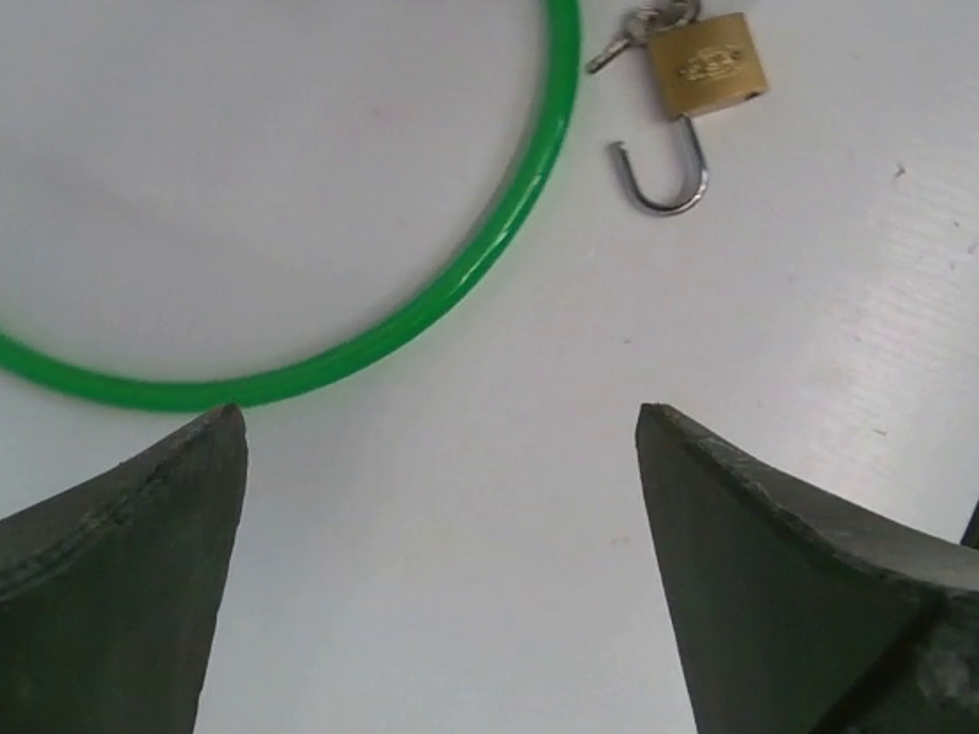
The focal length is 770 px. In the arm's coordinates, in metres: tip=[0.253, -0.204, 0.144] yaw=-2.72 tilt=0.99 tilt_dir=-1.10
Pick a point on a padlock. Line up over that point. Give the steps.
Padlock: at (704, 55)
Where the gripper would land: (479, 415)
Offset right in the picture ≈ 0.085 m
Offset up in the picture ≈ 0.128 m
Picture right, in the arm's axes = (cos(yaw), sin(yaw)) = (cos(-2.72), sin(-2.72)) = (-0.912, -0.409)
Picture up, in the arm's axes = (-sin(yaw), cos(yaw)) = (0.409, -0.912)
Move = offset right · picture right + offset up · picture up = 0.085 · (-0.912, -0.409) + 0.128 · (0.409, -0.912) = (-0.025, -0.152) m
Target = tip + move = (0.253, -0.204) + (-0.025, -0.152) = (0.228, -0.356) m
Distance to move = √((-0.025)² + (-0.152)²) = 0.154 m
Lined up to begin with (within 0.02 m)? 0.154 ≥ 0.02, so no
